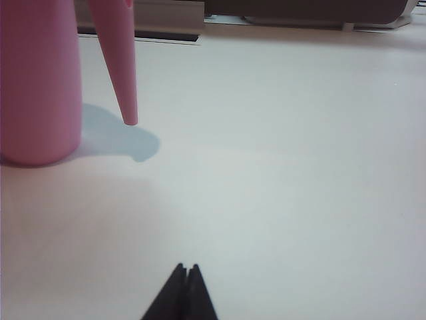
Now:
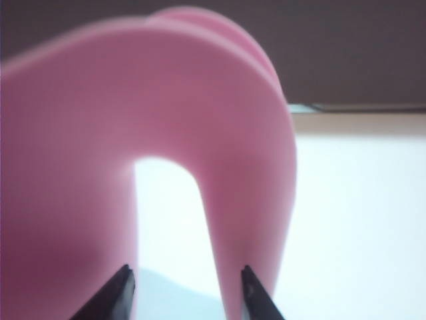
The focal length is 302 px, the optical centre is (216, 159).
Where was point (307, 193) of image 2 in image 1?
[218, 70]
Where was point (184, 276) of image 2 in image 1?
hidden
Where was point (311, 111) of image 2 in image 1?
[246, 23]
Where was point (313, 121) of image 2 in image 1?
[244, 30]
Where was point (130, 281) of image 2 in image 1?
on the gripper
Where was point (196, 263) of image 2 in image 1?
hidden
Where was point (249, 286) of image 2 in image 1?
on the gripper
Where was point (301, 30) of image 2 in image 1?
out of view
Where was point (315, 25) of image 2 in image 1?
out of view
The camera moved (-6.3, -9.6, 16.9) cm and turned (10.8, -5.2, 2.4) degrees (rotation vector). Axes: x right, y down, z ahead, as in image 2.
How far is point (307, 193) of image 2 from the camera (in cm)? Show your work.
In image 1: (218, 70)
Lens distortion: small
With the camera's turn undone = (218, 70) rotated by (-10.8, 5.2, -2.4) degrees = (243, 128)
Shift in y = 128 - 193 = -65 px
Pixels from centre = 128 - 159 = -31 px
Depth = (focal length * move down - pixels from centre * move ahead) / shift = (302 * (-9.6) - (-31) * 16.9) / (-65) = (-2899.2 - (-523.9)) / (-65) = -2375.3 / (-65) = 36.5 cm
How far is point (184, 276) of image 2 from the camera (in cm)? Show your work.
In image 1: hidden, so can't triangulate
Estimated depth ≈ 27.0 cm
